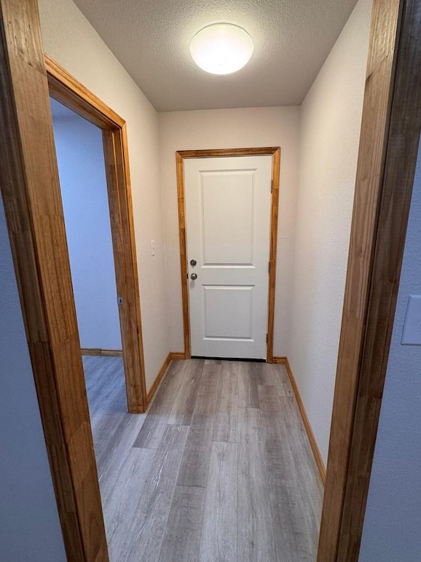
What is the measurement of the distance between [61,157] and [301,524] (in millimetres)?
3055

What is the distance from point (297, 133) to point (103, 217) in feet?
6.22

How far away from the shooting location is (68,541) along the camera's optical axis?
2.71ft

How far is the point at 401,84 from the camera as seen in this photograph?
1.46 feet

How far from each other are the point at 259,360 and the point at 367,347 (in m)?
2.01

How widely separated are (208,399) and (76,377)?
1.45 meters

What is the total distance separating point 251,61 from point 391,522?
2.11 m

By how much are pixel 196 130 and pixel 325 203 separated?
4.40 feet

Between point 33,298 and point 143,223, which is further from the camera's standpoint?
point 143,223

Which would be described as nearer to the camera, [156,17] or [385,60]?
[385,60]

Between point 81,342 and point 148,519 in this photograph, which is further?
point 81,342

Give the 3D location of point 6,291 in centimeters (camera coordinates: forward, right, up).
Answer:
(63, -52, -2)

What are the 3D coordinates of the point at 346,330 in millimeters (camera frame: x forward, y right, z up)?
(642, 363, -130)

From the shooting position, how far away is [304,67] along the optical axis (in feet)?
4.64

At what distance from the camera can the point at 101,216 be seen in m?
2.30

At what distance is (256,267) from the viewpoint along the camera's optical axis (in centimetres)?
226

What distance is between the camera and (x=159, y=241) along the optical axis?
7.14ft

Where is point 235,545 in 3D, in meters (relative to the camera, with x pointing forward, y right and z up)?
(1.11, 0.11, -1.15)

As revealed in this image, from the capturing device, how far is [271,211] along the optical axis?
2115mm

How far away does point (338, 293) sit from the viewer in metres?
1.19

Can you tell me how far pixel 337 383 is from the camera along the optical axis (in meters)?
0.70

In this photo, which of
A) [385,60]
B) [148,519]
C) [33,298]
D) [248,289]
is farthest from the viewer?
[248,289]

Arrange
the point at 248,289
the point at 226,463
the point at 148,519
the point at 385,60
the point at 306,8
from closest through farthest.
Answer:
the point at 385,60, the point at 306,8, the point at 148,519, the point at 226,463, the point at 248,289
